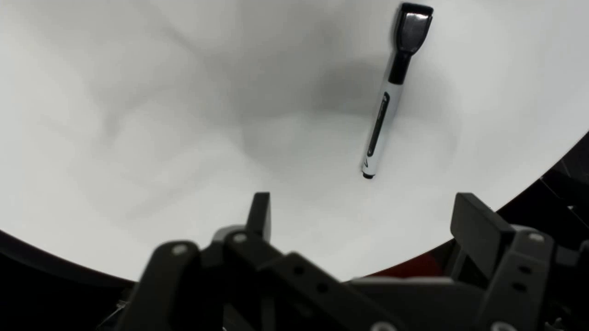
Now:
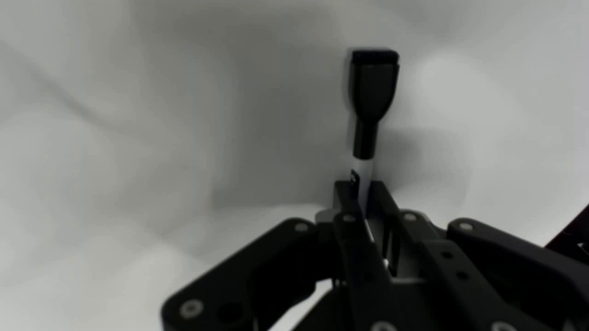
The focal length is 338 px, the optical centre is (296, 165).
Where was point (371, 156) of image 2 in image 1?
[401, 82]
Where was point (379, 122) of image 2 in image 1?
[411, 57]
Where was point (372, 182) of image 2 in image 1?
[398, 103]
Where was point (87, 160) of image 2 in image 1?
[207, 72]
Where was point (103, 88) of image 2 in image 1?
[228, 21]
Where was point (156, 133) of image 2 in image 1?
[255, 55]
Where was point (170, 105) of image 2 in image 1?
[268, 36]
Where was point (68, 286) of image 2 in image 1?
[175, 168]
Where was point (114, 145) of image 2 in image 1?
[227, 62]
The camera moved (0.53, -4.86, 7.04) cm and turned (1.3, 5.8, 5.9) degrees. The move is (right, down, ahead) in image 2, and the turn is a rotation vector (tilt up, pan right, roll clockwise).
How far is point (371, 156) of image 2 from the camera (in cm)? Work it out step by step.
Same point in image 1: (401, 82)
Lens distortion: small
With the camera's turn undone = (401, 82) rotated by (-1.3, -5.8, -5.9) degrees = (356, 84)
Shift in y = 84 - 156 = -72 px
Pixels from centre = 84 - 165 = -81 px
Depth = (focal length × move down - pixels from centre × move ahead) / shift = (338 × (-4.86) - (-81) × 7.04) / (-72) = (-1642.68 - (-570.24)) / (-72) = -1072.44 / (-72) = 14.9 cm
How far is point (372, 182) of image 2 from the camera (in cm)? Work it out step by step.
Same point in image 1: (398, 103)
Lens distortion: small
With the camera's turn undone = (398, 103) rotated by (-1.3, -5.8, -5.9) degrees = (355, 104)
Shift in y = 104 - 182 = -78 px
Pixels from centre = 104 - 165 = -61 px
Depth = (focal length × move down - pixels from centre × move ahead) / shift = (338 × (-4.86) - (-61) × 7.04) / (-78) = (-1642.68 - (-429.44)) / (-78) = -1213.24 / (-78) = 15.6 cm
